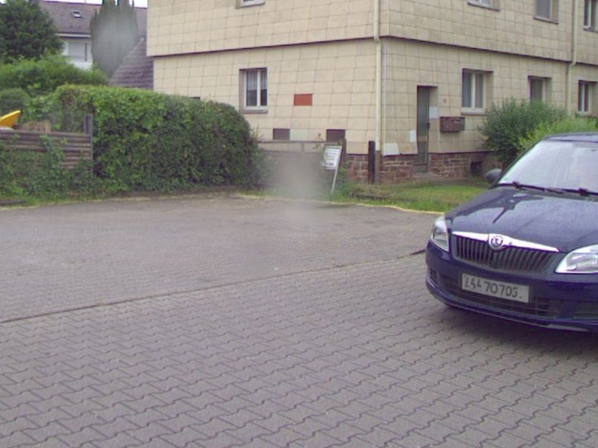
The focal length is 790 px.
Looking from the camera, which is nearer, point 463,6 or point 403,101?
point 403,101

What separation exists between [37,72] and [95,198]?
13206 mm

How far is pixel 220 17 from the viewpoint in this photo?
20.5 metres

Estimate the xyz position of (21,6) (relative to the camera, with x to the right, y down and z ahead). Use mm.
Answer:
(-18088, -13607, 49113)

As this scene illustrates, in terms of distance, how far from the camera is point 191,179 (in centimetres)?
1694

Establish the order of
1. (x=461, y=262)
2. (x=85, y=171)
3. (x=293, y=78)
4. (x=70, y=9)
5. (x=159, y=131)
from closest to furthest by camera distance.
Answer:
1. (x=461, y=262)
2. (x=85, y=171)
3. (x=159, y=131)
4. (x=293, y=78)
5. (x=70, y=9)

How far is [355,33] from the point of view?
1790 cm

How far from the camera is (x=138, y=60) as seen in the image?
2846 cm

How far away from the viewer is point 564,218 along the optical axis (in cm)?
570

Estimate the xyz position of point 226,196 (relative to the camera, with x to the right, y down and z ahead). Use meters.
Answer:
(-1.53, -0.55, 16.44)

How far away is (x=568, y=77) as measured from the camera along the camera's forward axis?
24.9 m

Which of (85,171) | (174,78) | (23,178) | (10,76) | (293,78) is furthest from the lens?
(10,76)

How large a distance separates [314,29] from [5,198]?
28.4ft

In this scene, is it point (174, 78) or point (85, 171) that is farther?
point (174, 78)

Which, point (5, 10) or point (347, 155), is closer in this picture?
point (347, 155)

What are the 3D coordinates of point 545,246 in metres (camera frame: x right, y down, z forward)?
(1.60, 0.13, 5.57)

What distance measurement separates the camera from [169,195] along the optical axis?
16102mm

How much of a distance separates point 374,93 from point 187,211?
6.58m

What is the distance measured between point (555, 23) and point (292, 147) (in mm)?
9287

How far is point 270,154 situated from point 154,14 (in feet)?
22.7

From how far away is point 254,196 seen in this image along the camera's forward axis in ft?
53.8

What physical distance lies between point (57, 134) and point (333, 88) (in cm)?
702

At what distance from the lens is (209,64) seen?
21.1 meters
